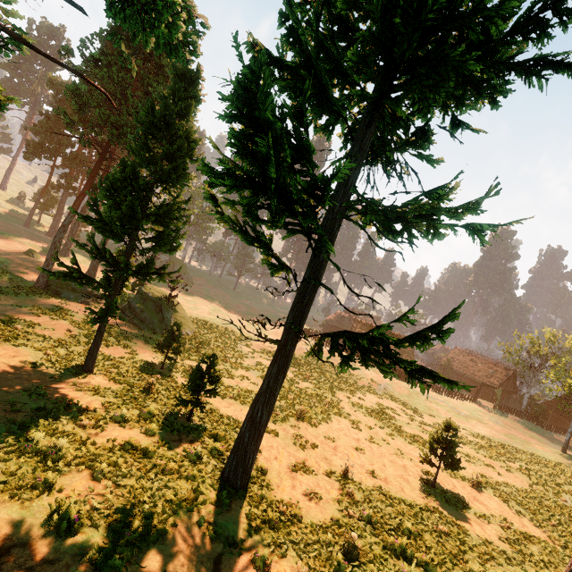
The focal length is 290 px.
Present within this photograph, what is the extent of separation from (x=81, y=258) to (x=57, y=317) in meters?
30.9

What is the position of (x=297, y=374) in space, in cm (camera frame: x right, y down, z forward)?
(113, 896, 2881)

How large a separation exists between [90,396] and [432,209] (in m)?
15.2

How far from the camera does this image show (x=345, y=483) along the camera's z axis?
13070 mm

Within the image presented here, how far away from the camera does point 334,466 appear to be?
567 inches

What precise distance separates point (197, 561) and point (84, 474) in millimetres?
3951

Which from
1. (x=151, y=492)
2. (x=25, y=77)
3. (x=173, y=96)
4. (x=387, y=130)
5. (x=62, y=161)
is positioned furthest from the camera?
(x=25, y=77)

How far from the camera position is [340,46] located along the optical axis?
474 inches

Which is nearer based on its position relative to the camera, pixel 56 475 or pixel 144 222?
pixel 56 475

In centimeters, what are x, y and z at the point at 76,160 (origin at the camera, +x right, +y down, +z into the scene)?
(-3586, -2149, 4894)

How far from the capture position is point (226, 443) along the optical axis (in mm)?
12734

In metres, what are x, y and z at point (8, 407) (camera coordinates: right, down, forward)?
(-9.30, 4.09, 9.59)

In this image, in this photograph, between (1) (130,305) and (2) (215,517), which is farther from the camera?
(1) (130,305)

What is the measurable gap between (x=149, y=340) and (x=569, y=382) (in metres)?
41.6

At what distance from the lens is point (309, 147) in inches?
326

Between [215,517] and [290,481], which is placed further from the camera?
[290,481]

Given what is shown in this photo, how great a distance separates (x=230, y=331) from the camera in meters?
38.2

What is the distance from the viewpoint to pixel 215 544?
7496 millimetres

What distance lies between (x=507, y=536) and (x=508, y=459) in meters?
14.1

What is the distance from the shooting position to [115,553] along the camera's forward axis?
6.12 m

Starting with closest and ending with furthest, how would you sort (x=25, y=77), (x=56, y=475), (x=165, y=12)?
(x=165, y=12) < (x=56, y=475) < (x=25, y=77)

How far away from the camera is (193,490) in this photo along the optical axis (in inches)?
356

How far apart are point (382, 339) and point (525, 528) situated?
14122 millimetres
